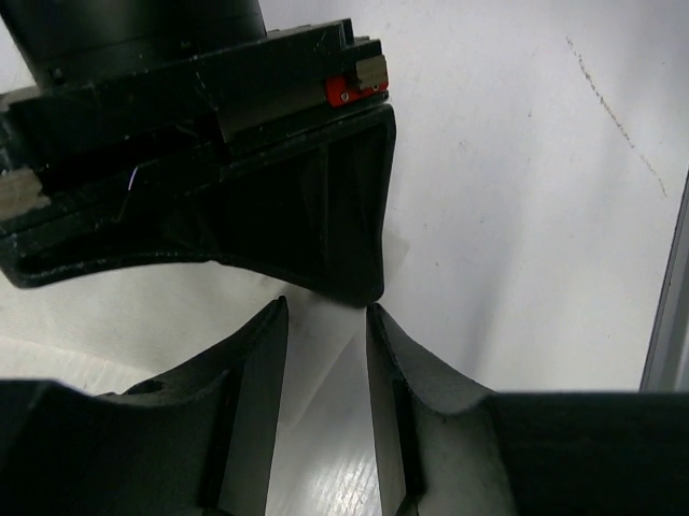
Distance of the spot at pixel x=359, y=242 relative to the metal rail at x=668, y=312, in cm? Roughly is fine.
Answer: 17 centimetres.
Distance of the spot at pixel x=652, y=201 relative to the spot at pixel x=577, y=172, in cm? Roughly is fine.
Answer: 4 centimetres.
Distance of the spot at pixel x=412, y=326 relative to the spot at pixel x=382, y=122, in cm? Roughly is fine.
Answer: 10 centimetres.
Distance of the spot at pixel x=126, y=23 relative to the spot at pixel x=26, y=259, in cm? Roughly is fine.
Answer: 5 centimetres.
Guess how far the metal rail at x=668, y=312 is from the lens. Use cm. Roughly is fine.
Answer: 21 centimetres.
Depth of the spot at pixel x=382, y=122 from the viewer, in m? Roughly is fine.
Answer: 0.12 metres.
